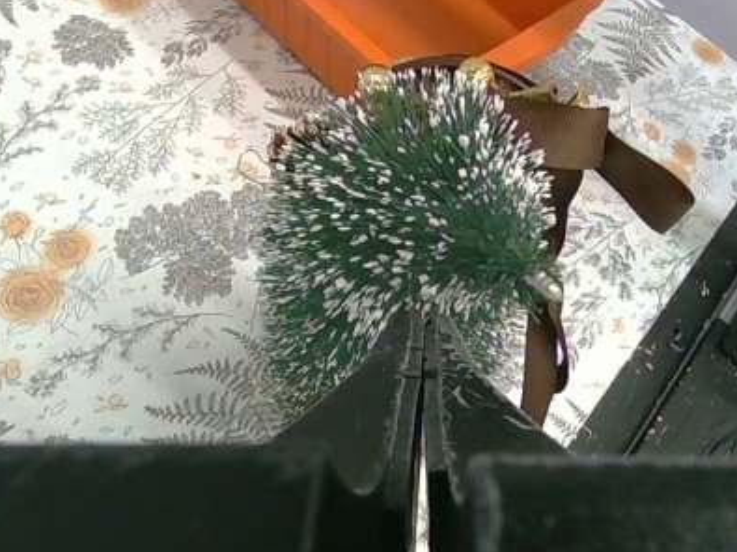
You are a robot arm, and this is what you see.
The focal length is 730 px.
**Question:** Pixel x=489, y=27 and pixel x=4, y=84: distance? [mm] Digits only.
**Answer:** 439

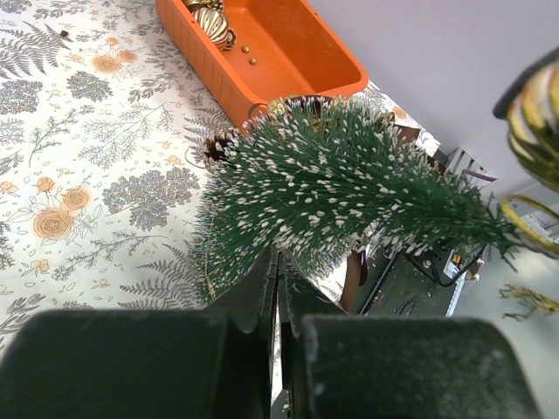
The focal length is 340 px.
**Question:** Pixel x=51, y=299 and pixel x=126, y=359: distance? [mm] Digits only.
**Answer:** 413

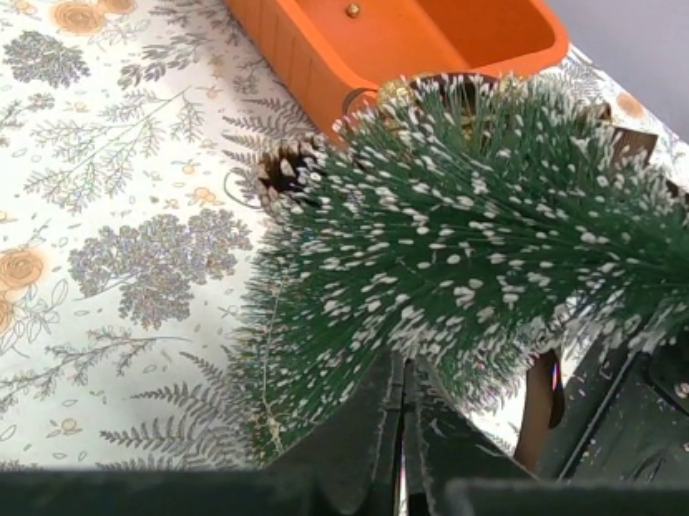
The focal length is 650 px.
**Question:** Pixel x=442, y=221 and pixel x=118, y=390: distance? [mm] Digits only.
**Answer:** 360

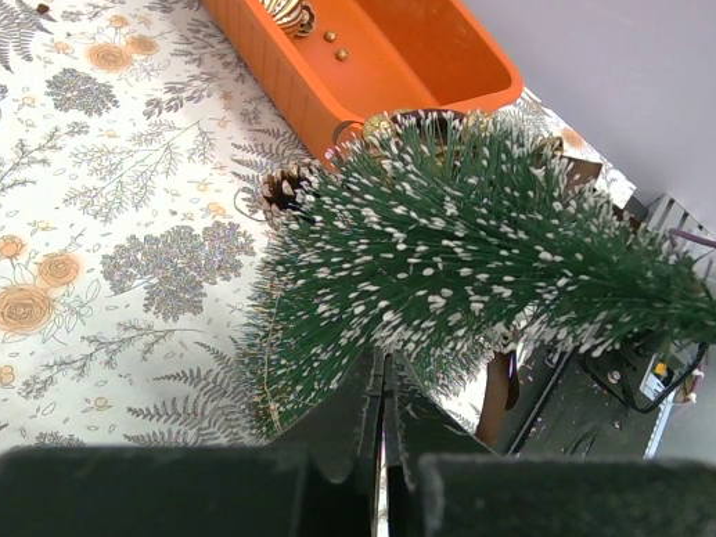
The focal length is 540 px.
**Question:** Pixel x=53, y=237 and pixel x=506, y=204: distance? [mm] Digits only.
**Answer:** 441

